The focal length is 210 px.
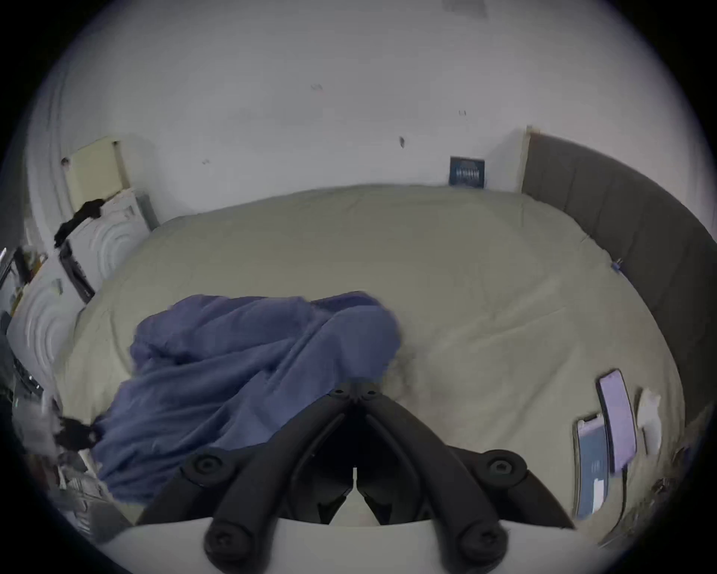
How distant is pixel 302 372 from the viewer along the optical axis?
17.6 centimetres

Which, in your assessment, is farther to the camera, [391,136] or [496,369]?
[391,136]

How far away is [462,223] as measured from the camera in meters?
0.489

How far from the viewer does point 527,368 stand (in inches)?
8.16

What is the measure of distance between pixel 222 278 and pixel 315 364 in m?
0.355

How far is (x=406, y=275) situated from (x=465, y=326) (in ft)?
0.439

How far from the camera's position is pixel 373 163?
32.73 inches

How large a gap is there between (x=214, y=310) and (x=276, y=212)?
1.721ft

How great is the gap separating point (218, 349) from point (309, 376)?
130 mm

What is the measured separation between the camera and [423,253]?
403 mm

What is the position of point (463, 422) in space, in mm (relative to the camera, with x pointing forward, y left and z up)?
(181, -113, -145)

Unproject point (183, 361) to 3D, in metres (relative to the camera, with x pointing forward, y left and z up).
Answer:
(0.207, 0.232, -0.099)

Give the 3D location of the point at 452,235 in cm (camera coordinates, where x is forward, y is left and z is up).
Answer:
(44.6, -21.3, 11.7)

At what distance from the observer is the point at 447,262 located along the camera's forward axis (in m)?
0.377

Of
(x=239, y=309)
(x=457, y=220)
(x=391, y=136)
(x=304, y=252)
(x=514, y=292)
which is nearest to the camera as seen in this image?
(x=239, y=309)

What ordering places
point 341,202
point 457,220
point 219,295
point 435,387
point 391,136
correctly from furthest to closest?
point 391,136 → point 341,202 → point 457,220 → point 219,295 → point 435,387

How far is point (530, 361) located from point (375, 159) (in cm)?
90.7

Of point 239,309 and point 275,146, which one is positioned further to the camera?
point 275,146

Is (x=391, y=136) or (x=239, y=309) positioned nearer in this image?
(x=239, y=309)

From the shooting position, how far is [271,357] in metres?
0.201

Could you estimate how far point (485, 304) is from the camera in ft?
0.959

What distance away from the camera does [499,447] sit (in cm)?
15.1

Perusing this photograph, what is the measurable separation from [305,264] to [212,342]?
0.781 ft
